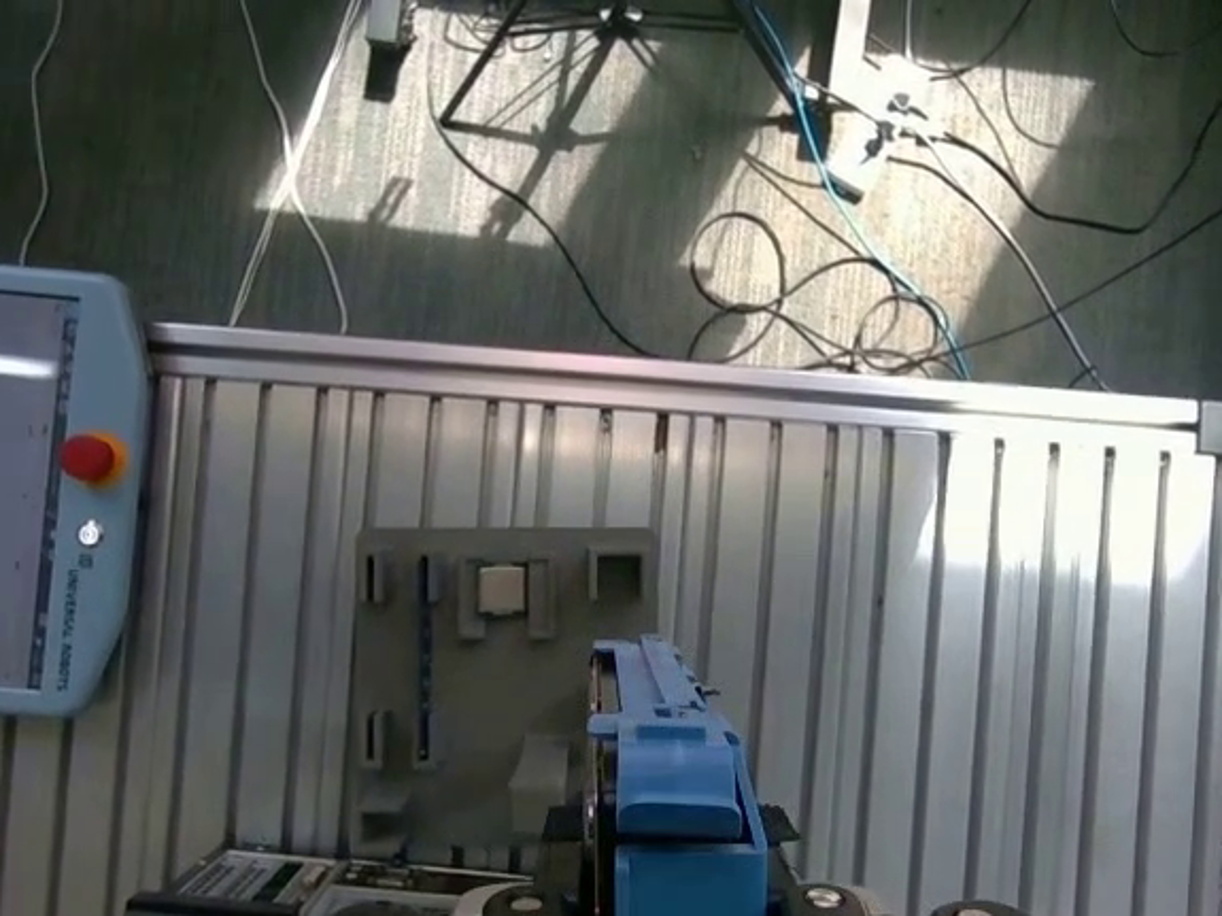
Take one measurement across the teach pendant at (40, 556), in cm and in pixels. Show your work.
Physical span ≈ 29.7 cm
Endpoints: (40, 268), (40, 715)
Apparent span = 715 - 268 = 447 px
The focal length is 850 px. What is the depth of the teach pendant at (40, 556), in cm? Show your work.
Distance = focal length · physical span / apparent span = 850 · 29.7 / 447 = 56.5 cm
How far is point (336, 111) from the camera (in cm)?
144.7
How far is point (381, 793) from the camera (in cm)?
55.7
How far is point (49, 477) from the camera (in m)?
0.556
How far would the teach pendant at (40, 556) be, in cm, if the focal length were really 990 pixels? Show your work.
Distance = focal length · physical span / apparent span = 990 · 29.7 / 447 = 65.8 cm
